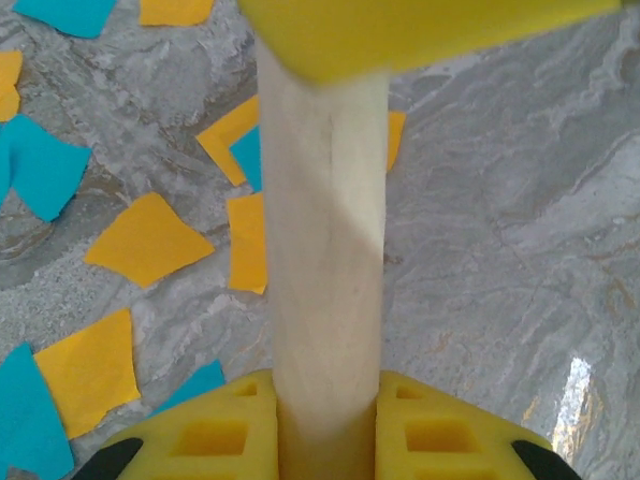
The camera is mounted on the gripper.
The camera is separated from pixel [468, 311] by 0.20 meters.
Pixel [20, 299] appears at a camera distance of 0.22 meters.
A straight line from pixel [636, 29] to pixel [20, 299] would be 0.39 meters long.
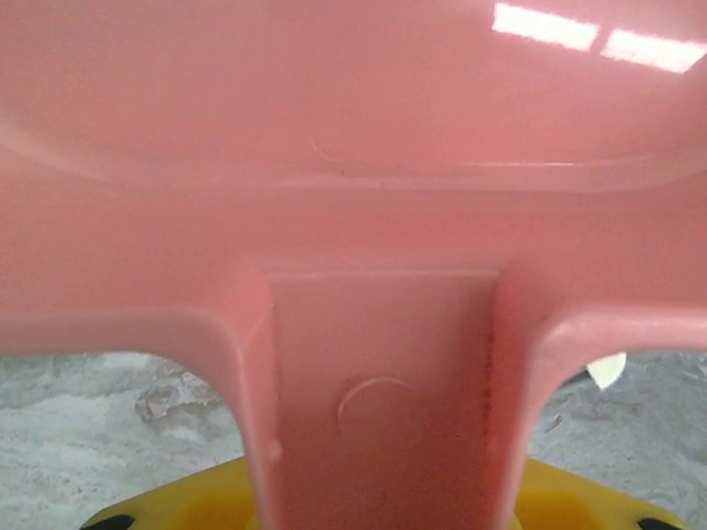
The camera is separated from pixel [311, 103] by 0.07 meters.
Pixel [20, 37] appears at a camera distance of 0.07 meters.
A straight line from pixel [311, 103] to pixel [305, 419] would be 0.04 meters long.
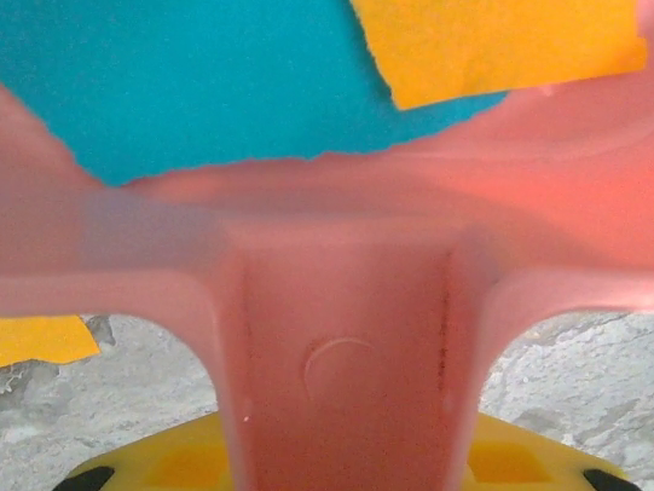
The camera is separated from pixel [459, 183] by 0.06 meters.
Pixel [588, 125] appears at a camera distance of 0.07 meters.
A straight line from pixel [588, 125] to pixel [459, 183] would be 0.02 meters long.
